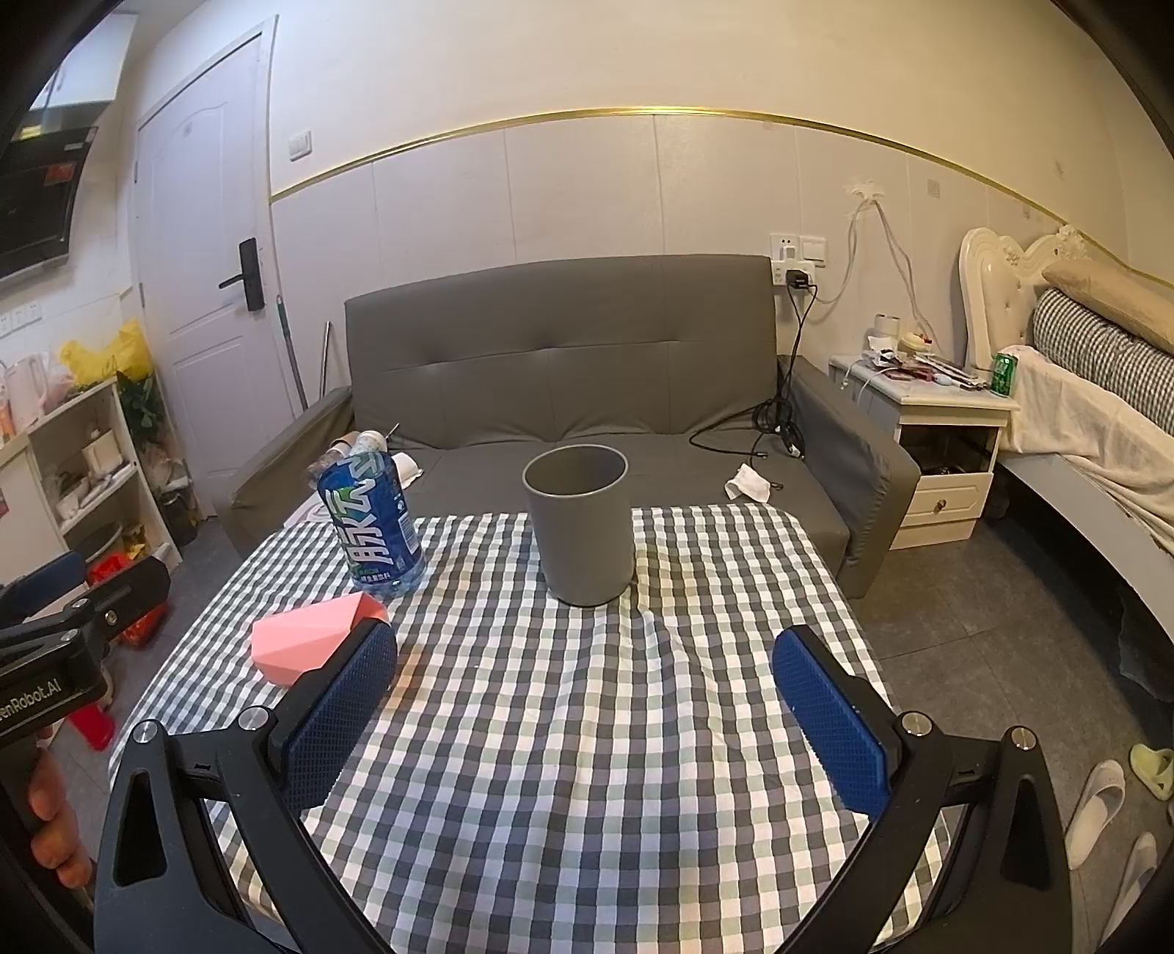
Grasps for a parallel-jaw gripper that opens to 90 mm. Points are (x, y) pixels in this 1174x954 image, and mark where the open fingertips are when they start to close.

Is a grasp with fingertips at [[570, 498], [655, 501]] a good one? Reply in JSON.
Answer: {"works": false, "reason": "misses"}

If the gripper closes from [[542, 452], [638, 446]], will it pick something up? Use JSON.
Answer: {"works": false, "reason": "misses"}

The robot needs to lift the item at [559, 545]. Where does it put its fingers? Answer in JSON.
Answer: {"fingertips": [[519, 504], [642, 509]]}

